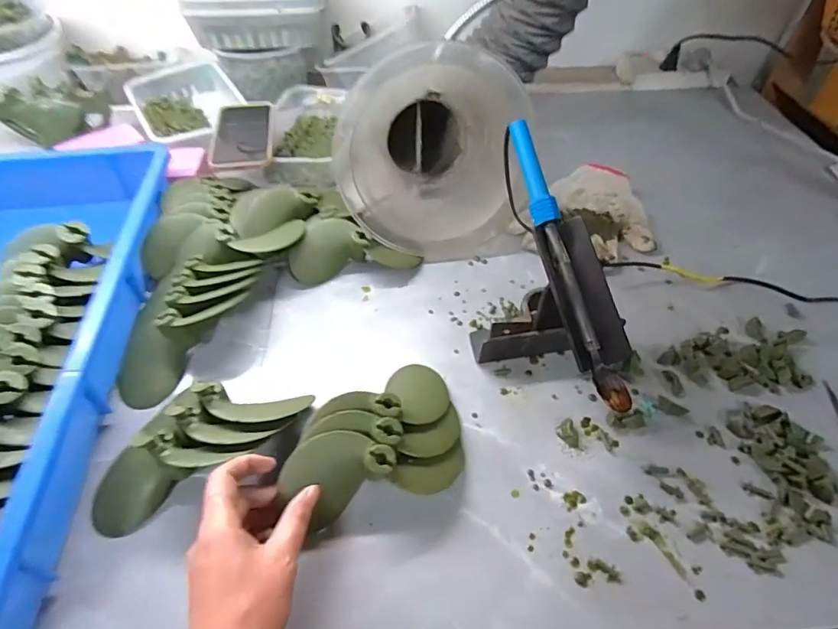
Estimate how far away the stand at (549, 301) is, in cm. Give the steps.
Opposite edges: (470, 338), (628, 338)
True size parallel to the image plane ≈ 14.5 cm
Size in pixels = 628 - 470 = 158 px
Focal length ≈ 470 px
Distance from the camera = focal length · true size / size in pixels = 470 · 14.5 / 158 = 43.1 cm
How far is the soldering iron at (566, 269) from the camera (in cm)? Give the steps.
Opposite edges: (518, 121), (625, 412)
True size parallel to the image plane ≈ 27.7 cm
Size in pixels = √((625 - 518)² + (412 - 121)²) = 310 px
Distance from the camera = focal length · true size / size in pixels = 470 · 27.7 / 310 = 42.0 cm
